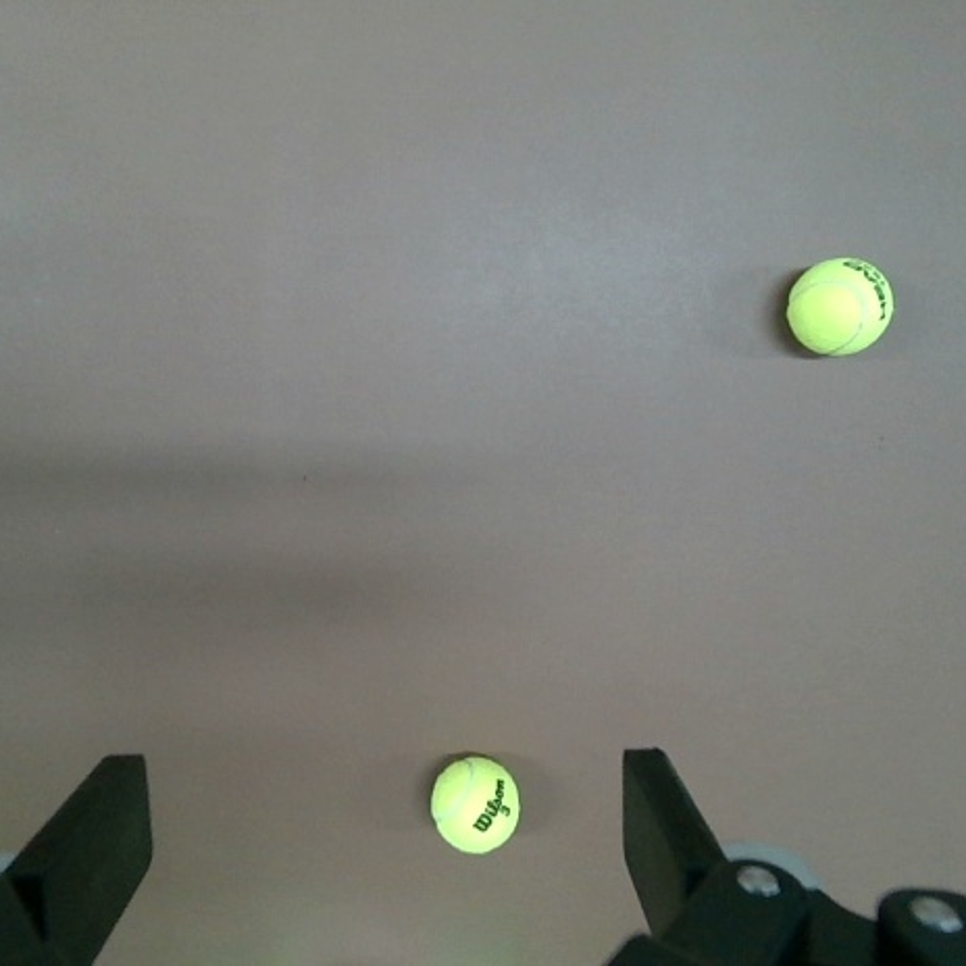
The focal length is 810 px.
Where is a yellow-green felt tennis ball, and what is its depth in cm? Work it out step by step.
Position in the image: (473, 798)
Endpoints: (431, 804), (519, 804)
Apparent span = 519 - 431 = 88 px
Real span ≈ 6.6 cm
Distance = focal length · real span / apparent span = 810 · 6.6 / 88 = 60.8 cm
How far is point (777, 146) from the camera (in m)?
0.571
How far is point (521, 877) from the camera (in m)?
0.660
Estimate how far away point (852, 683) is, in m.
0.630
